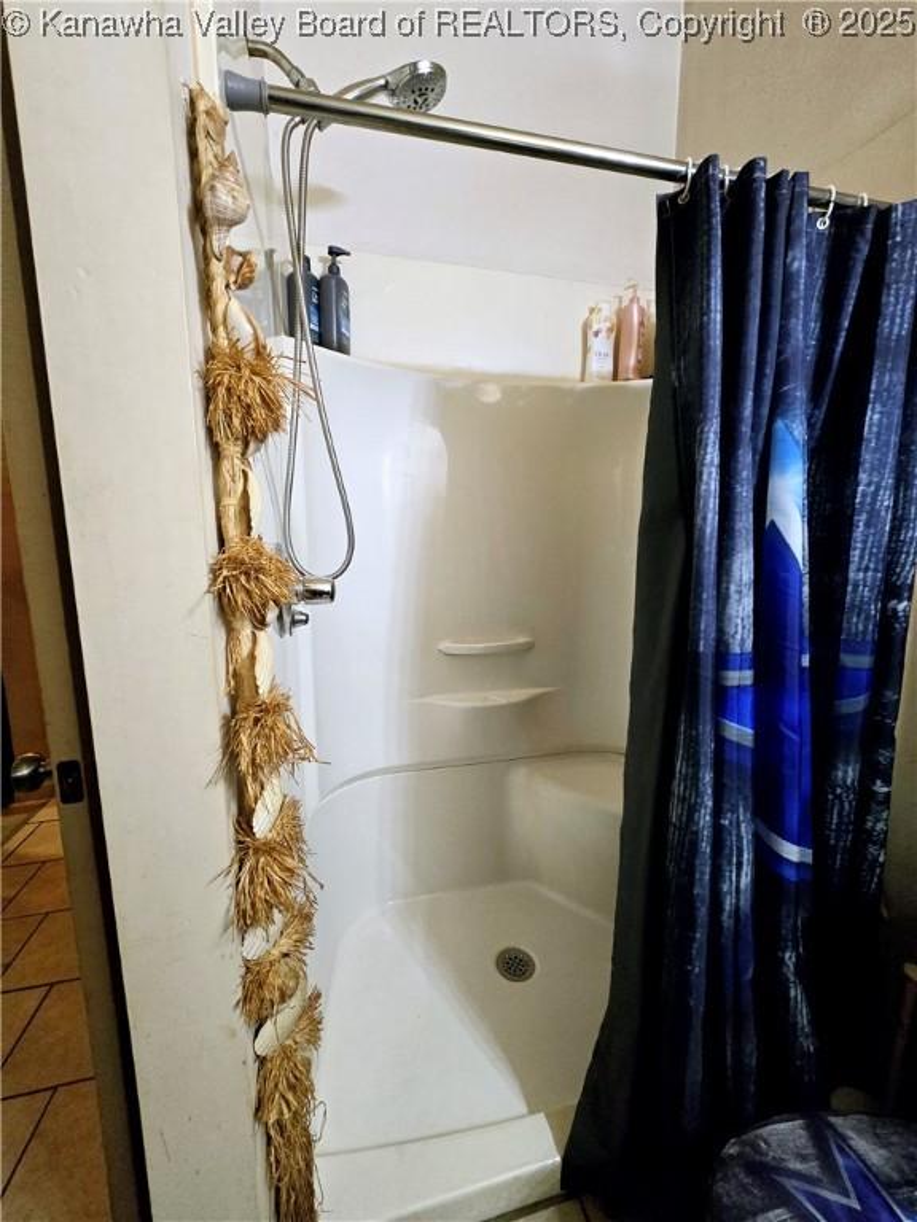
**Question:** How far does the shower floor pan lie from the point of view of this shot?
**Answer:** 1077 millimetres.

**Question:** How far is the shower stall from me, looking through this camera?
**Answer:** 1429 millimetres.

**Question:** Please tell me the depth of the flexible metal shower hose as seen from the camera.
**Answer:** 1018 millimetres.

